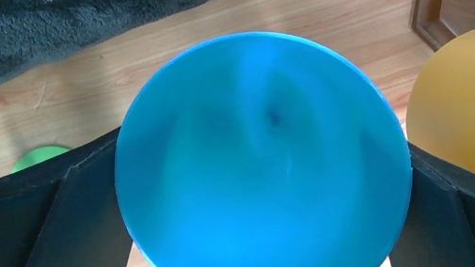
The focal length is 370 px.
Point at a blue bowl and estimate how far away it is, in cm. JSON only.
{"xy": [263, 164], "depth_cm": 12.5}
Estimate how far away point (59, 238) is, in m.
0.079
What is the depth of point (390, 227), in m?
0.101
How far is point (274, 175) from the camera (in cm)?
12.4
